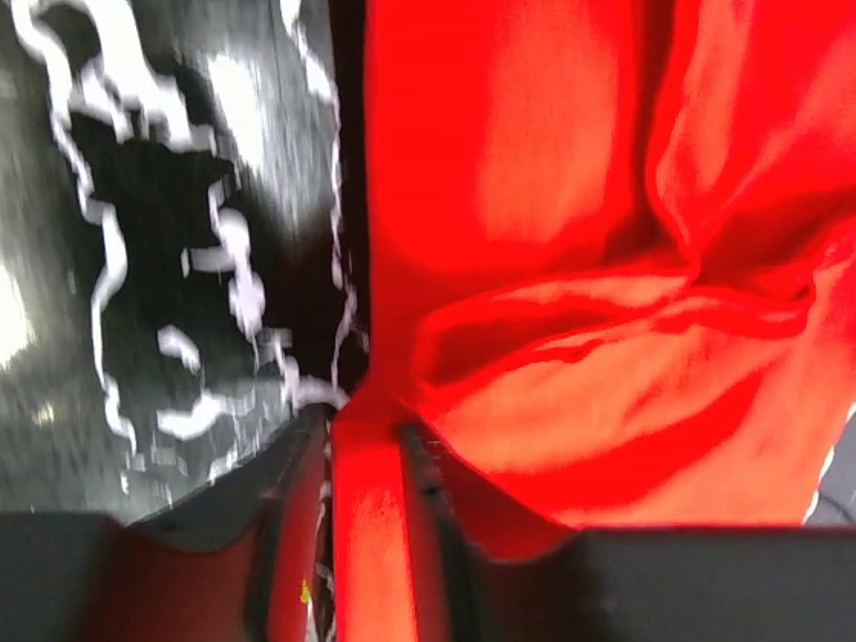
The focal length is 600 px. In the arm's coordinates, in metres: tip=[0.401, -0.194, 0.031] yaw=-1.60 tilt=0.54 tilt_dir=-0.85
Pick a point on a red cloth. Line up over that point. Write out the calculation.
Red cloth: at (613, 155)
Where the gripper would land: (354, 413)
Offset right in the picture ≈ 0.067 m
Offset up in the picture ≈ 0.060 m
Picture right, in the arm's axes = (cos(yaw), sin(yaw)) = (cos(-1.60), sin(-1.60)) = (-0.029, -1.000)
Picture up, in the arm's axes = (-sin(yaw), cos(yaw)) = (1.000, -0.029)
Move = offset right × picture right + offset up × picture up = 0.067 × (-0.029, -1.000) + 0.060 × (1.000, -0.029) = (0.058, -0.069) m
Target = tip + move = (0.401, -0.194) + (0.058, -0.069) = (0.459, -0.263) m
Length of the move = √(0.058² + (-0.069)²) = 0.090 m
Lined up already (within 0.02 m)? 0.090 ≥ 0.02, so no
